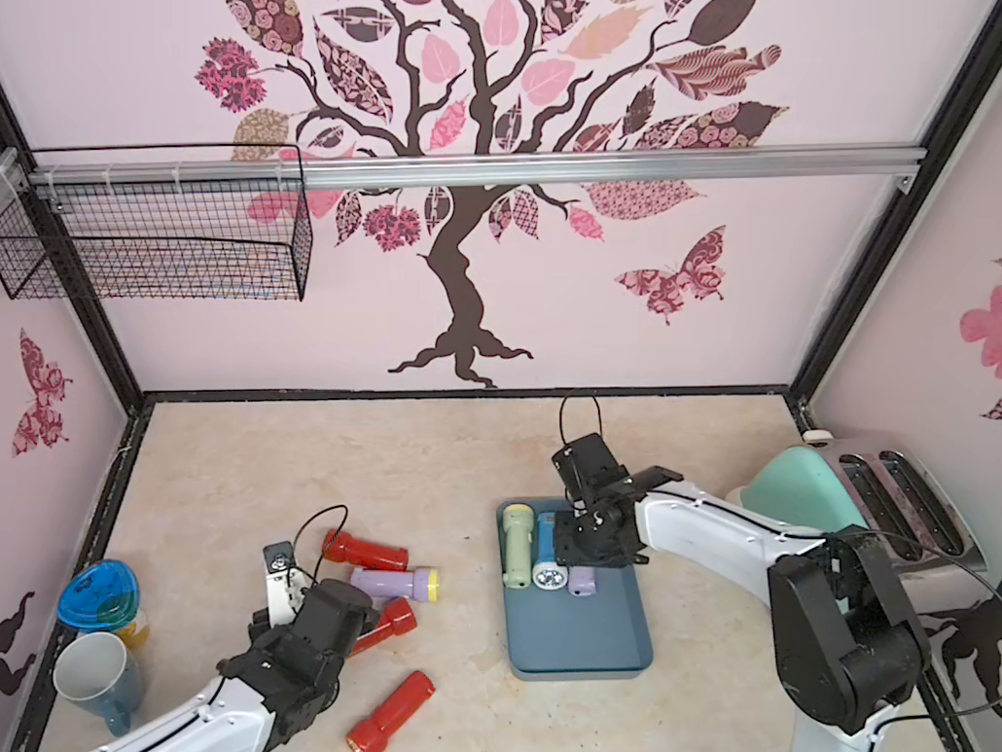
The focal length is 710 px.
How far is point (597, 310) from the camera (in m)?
1.180
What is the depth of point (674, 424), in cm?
120.4
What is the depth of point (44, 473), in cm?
101.6
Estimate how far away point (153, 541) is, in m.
1.056
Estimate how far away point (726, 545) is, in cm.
59.7
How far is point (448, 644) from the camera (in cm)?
94.0
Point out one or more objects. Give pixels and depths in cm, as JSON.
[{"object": "pale green flashlight", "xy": [514, 519], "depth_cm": 102.0}, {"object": "red flashlight", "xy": [366, 743], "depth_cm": 82.2}, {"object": "blue-lid printed cup", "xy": [102, 595], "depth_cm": 87.9}]
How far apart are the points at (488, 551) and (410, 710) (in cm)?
26.3
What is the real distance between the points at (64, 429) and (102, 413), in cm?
12.8
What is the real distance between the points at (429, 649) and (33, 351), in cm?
68.9
